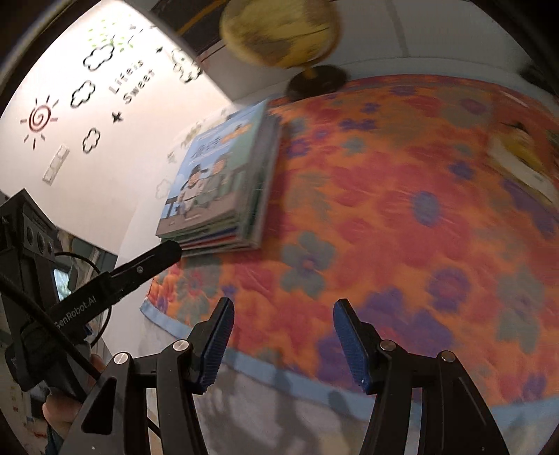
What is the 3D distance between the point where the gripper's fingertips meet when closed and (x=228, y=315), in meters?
0.037

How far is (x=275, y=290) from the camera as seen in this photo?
21.1 centimetres

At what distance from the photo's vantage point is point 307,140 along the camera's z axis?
0.272 m

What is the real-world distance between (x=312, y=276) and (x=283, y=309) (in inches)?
1.64

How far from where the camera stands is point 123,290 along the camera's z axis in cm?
10.1

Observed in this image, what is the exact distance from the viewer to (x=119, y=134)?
102.0 cm

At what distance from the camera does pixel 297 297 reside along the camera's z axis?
0.198m

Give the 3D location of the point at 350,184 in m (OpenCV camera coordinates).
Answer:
(0.072, -0.067, 0.214)

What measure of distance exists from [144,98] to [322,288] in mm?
1868

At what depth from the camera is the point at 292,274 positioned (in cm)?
20.9

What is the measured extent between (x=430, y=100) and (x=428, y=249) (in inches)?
9.07

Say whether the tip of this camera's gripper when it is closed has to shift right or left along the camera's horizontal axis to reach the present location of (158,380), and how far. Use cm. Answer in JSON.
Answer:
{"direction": "left", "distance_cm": 4.3}

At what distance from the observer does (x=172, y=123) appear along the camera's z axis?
4.532ft

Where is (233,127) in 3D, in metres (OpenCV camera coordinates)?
(-0.076, -0.187, 0.292)

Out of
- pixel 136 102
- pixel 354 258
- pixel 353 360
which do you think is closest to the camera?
pixel 353 360

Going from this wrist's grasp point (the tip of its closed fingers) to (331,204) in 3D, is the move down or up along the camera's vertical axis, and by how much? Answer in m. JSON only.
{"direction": "up", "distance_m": 0.082}

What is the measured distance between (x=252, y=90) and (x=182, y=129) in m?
1.367

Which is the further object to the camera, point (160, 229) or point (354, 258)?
point (160, 229)

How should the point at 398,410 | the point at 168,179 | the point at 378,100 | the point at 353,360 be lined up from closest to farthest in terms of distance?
1. the point at 398,410
2. the point at 353,360
3. the point at 378,100
4. the point at 168,179

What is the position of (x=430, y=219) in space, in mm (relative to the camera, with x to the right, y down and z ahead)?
(134, -25, 160)

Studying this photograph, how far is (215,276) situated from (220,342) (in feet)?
0.582

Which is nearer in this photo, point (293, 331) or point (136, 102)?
point (293, 331)

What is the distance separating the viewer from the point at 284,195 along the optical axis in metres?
0.252

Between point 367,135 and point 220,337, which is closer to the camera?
point 220,337

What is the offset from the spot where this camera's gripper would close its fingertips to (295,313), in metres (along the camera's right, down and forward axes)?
(0.011, 0.024, 0.063)

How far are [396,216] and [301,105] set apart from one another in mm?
263

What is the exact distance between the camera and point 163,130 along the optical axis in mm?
1324
